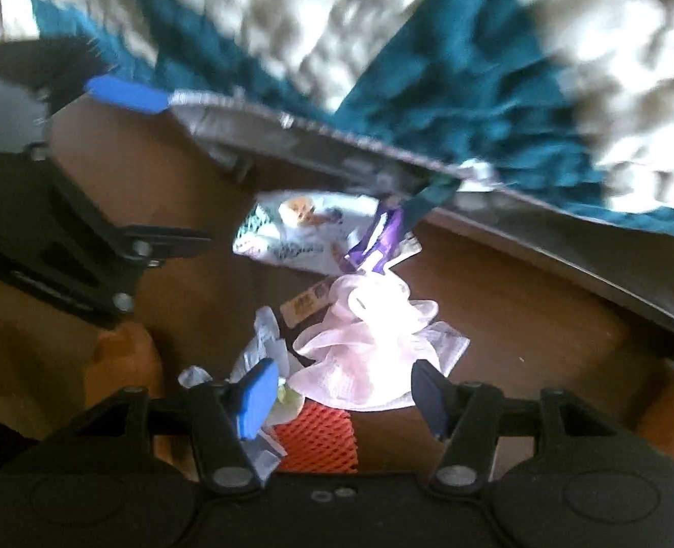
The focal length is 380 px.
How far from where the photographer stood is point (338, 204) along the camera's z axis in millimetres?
296

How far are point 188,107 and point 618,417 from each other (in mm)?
507

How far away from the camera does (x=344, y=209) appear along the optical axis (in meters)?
0.296

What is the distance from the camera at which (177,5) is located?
4.88 inches

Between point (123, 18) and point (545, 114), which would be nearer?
point (545, 114)

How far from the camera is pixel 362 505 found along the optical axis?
5.0 centimetres

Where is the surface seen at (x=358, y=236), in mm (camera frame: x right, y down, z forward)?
(17, -29, 297)

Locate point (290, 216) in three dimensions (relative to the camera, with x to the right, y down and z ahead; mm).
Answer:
(-40, -49, 321)

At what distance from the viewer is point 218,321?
0.398 m

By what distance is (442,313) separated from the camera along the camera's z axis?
13.66 inches

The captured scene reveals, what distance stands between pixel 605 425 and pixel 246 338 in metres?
0.358

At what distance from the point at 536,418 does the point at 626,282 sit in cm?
23.3

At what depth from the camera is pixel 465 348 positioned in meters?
0.333

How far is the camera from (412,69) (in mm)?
118

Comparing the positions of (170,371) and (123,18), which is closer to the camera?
(123,18)

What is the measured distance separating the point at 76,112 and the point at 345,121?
0.752 metres

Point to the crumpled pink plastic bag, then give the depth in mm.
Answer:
(364, 339), 284 mm

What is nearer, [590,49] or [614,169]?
[590,49]
